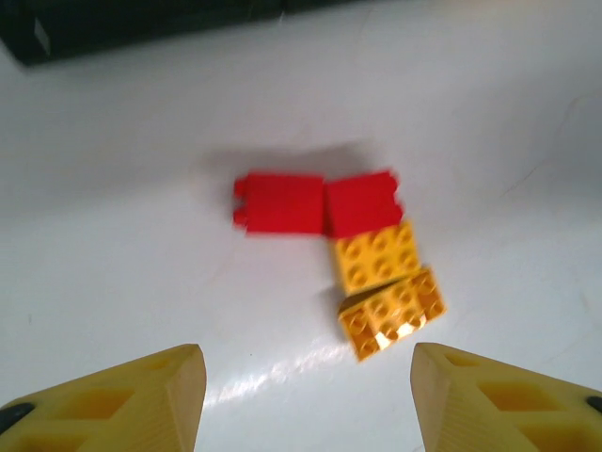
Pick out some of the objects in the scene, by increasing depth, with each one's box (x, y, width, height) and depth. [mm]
black plastic object: [0, 0, 349, 65]; 149 mm
red toy brick: [232, 172, 93, 62]; 183 mm
red toy brick: [325, 171, 78, 67]; 194 mm
yellow toy brick: [331, 220, 89, 76]; 208 mm
yellow toy brick: [340, 268, 106, 93]; 212 mm

